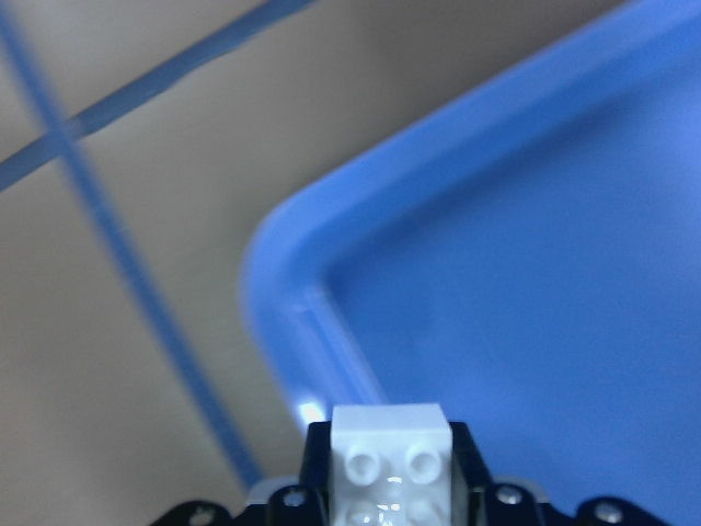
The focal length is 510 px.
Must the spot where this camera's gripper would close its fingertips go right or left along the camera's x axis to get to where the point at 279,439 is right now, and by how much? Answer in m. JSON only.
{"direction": "left", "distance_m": 0.043}

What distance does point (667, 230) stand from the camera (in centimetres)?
20.2

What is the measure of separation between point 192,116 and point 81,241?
2.70 inches

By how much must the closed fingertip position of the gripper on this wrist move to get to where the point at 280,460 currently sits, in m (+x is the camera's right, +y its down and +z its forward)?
(-0.043, 0.024, 0.050)

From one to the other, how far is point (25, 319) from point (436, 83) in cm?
19.3

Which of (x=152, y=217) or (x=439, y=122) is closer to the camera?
(x=439, y=122)

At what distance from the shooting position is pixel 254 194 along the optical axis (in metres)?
0.204

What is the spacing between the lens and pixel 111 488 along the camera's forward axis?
0.696 ft

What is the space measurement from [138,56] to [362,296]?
131mm

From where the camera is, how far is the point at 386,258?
0.669 feet

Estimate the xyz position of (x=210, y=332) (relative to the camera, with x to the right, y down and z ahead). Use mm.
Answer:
(-59, 29, 208)

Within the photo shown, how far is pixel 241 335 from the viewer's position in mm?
208

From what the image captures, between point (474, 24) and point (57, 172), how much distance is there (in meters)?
0.178

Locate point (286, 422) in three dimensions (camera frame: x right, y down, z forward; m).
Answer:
(-0.028, 0.066, 0.210)

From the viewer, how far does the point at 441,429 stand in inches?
5.06

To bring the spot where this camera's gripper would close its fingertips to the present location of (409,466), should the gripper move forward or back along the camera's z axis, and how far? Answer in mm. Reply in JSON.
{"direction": "back", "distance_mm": 34}

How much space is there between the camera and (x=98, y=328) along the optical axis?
0.209m

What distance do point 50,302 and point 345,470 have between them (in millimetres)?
151

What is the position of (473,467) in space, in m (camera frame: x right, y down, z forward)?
(0.030, 0.051, 0.127)

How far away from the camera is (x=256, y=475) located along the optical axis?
0.692 feet

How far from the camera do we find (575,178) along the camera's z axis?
0.661 ft

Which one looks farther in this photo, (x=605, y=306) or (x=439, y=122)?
(x=605, y=306)

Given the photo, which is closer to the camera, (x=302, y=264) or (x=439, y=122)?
(x=439, y=122)

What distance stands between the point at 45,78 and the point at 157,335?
0.375 ft

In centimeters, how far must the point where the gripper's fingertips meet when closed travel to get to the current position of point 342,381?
5.0
